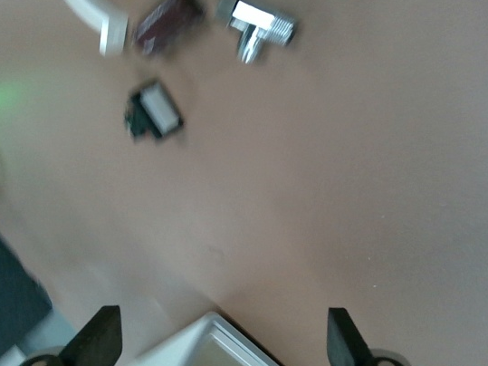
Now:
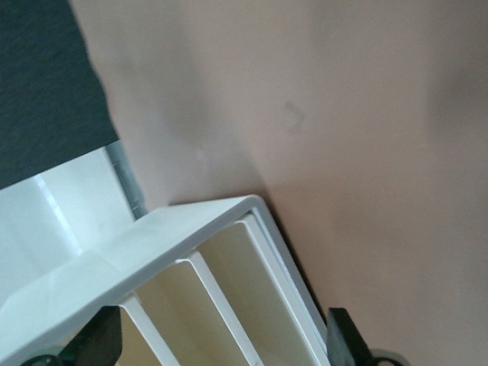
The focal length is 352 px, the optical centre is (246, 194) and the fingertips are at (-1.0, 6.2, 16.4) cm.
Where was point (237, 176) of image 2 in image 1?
[192, 304]
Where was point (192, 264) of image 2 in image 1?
out of view
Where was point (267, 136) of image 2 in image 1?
[204, 270]
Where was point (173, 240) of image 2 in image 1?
out of view
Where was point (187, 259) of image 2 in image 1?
out of view
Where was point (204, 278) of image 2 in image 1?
out of view
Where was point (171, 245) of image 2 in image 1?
out of view
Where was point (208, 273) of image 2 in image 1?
out of view
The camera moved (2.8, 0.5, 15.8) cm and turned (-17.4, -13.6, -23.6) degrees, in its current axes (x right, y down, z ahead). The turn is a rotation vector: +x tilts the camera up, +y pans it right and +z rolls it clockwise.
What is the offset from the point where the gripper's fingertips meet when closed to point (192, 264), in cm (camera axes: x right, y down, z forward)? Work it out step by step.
Match in image 1: out of view, so can't triangulate
Depth ≈ 32.9 cm
Right of the camera = (x − centre x) × depth ÷ focal length = (192 − 246) × 32.9 ÷ 352 = -5.0 cm
Down from the camera = (y − centre y) × depth ÷ focal length = (264 − 194) × 32.9 ÷ 352 = 6.5 cm
From the fingertips = (right, down, depth) − fingertips = (-5.0, 6.5, 32.9) − (-1.0, 6.2, 16.4) = (-4.0, 0.3, 16.5) cm
If I closed now, would that point be between the fingertips? no
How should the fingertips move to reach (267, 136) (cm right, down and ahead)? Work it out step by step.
Match in image 1: (204, 270)
Lens distortion: small
Without the rotation = (204, 270) rotated by (17.4, 13.6, 23.6) degrees = (282, 159)
Shift in y = 159 − 136 = 23 px
Pixels from centre = 159 − 194 = -35 px
Depth = (focal length × move down − pixels from centre × move ahead) ÷ shift = (352 × 0.5 − (-35) × 15.8) ÷ 23 = (176 − (-553)) ÷ 23 = 729 ÷ 23 = 31.7 cm
Right of the camera = (x − centre x) × depth ÷ focal length = (267 − 246) × 31.7 ÷ 352 = 1.9 cm
Down from the camera = (y − centre y) × depth ÷ focal length = (136 − 194) × 31.7 ÷ 352 = -5.2 cm
From the fingertips = (right, down, depth) − fingertips = (1.9, -5.2, 31.7) − (-1.0, 6.2, 16.4) = (2.9, -11.4, 15.3) cm
If I closed now, would that point be between the fingertips? no
